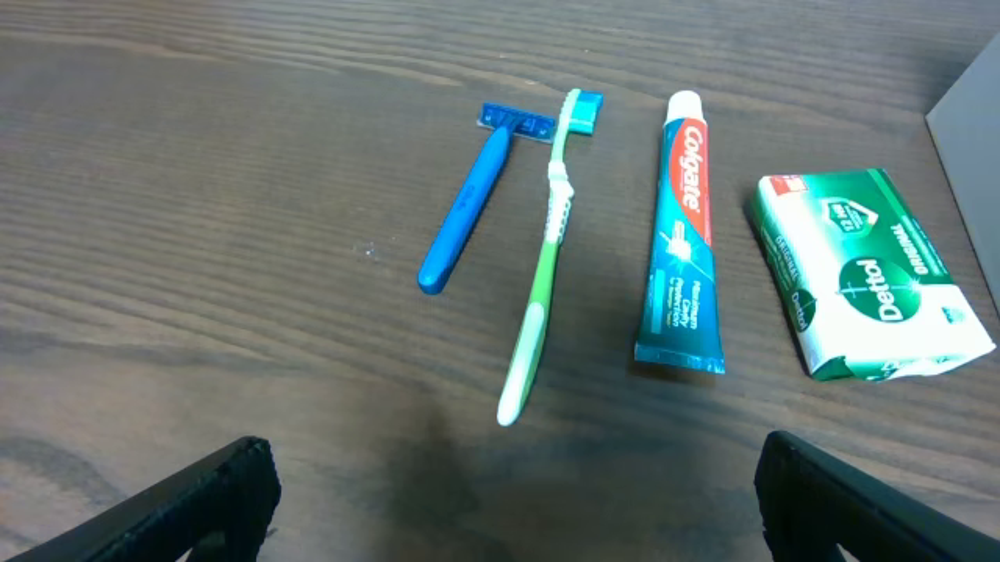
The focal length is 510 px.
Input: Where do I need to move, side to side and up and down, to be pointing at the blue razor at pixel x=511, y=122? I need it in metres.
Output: Needs 0.00 metres right and 0.03 metres up to point at the blue razor at pixel x=511, y=122.
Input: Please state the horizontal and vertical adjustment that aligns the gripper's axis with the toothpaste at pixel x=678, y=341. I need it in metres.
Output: To line the gripper up with the toothpaste at pixel x=678, y=341 in its own frame, it should move 0.07 metres right and 0.03 metres down.
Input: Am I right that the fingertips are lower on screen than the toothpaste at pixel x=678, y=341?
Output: Yes.
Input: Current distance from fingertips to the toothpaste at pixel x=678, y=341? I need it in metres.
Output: It measures 0.12 metres.
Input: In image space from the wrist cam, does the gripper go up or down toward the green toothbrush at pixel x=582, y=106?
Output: Should be up.
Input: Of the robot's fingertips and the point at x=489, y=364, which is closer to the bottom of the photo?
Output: The robot's fingertips are closer to the bottom edge than the point at x=489, y=364.
